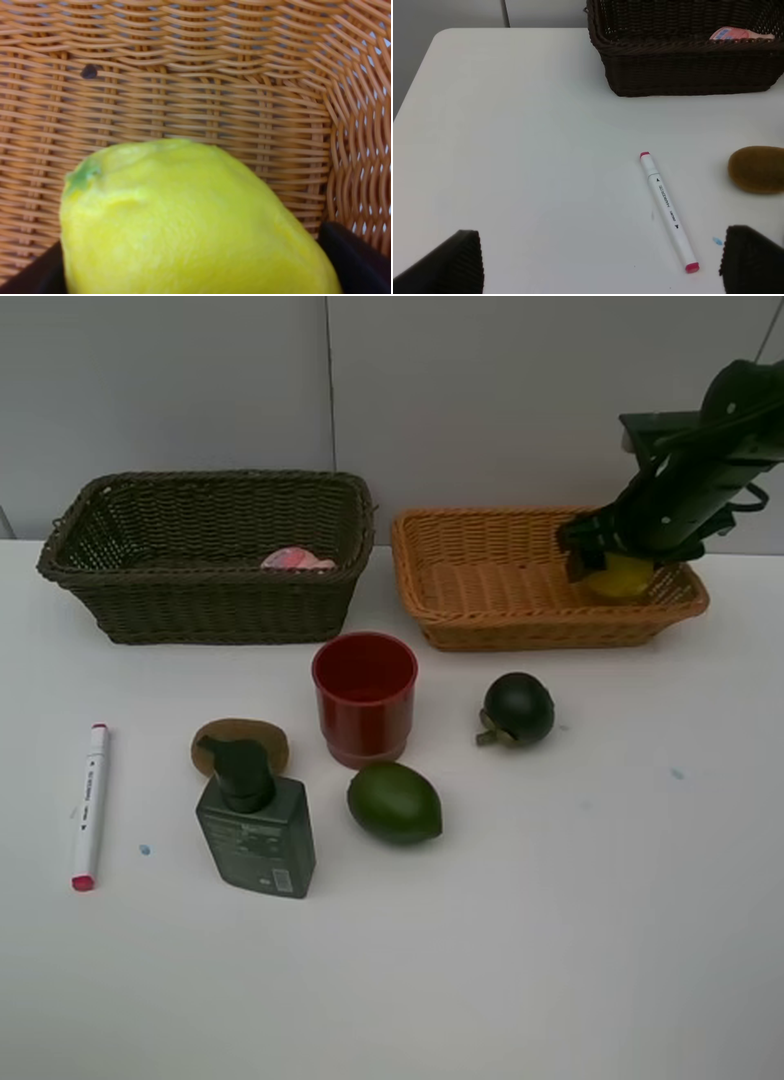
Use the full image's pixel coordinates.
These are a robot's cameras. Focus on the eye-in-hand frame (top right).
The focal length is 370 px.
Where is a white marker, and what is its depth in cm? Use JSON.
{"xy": [667, 211], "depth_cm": 40.4}
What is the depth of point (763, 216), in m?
0.416
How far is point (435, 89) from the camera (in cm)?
56.7
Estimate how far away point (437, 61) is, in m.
0.614
